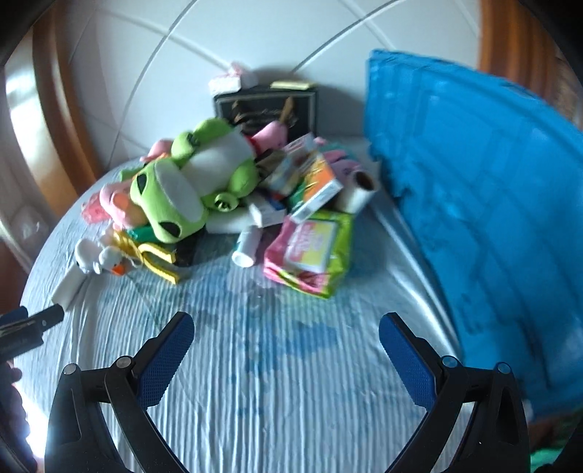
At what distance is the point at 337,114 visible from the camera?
62.9 centimetres

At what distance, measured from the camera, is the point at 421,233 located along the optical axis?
0.307m

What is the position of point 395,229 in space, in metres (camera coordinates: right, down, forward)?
(0.192, -0.035, 0.362)

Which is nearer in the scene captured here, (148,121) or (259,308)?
(259,308)

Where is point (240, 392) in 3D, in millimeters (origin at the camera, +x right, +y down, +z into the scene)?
(-54, 166, 217)

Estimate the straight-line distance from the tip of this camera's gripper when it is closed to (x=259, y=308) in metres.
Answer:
0.171

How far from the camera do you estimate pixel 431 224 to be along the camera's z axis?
0.834 feet

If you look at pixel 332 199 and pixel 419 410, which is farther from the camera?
pixel 332 199

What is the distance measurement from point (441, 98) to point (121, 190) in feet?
1.586

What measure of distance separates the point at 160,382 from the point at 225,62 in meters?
0.760

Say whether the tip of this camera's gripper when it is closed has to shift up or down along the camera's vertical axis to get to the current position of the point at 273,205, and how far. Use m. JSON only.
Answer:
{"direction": "up", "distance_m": 0.100}

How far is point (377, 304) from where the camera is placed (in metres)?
0.286

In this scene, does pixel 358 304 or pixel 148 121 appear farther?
pixel 148 121

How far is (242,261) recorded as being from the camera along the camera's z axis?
32.6 centimetres

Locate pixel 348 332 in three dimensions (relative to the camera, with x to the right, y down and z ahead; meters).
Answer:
(0.078, 0.105, 0.264)

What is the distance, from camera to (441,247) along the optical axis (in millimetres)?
242

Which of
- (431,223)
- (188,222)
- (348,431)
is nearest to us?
(348,431)

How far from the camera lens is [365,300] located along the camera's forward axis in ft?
0.958

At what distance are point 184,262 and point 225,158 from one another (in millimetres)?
171

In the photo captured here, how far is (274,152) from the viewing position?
33.5 centimetres

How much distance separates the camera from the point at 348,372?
23.0 centimetres

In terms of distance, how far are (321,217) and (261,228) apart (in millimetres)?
97

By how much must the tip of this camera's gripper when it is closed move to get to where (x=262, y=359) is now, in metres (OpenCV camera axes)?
(-0.031, 0.096, 0.116)

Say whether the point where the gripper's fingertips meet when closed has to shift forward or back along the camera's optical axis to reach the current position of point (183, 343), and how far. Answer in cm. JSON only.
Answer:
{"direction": "back", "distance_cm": 3.6}

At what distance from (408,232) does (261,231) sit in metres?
0.261

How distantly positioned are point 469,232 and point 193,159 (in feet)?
1.193

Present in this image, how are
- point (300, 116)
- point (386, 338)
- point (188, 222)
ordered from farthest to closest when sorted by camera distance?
point (300, 116) > point (188, 222) > point (386, 338)
